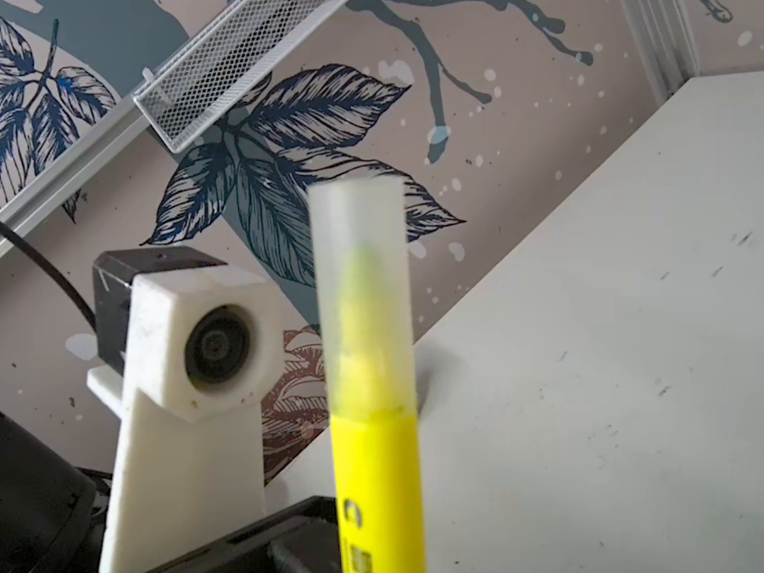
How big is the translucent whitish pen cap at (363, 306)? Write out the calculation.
Actual size ~ 3.4 cm
Edge pixels: (354, 178), (371, 417)
Size in pixels = sqrt((371 - 354)**2 + (417 - 178)**2) = 240 px
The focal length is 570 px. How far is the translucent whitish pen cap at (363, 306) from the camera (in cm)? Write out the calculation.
Distance from the camera = focal length * actual size / size in pixels = 570 * 3.4 / 240 = 8.1 cm
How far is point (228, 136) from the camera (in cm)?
60.1
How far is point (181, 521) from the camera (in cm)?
16.2
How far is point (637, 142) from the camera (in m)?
0.656
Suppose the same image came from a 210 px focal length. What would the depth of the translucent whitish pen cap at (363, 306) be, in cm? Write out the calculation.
Distance from the camera = focal length * actual size / size in pixels = 210 * 3.4 / 240 = 3.0 cm
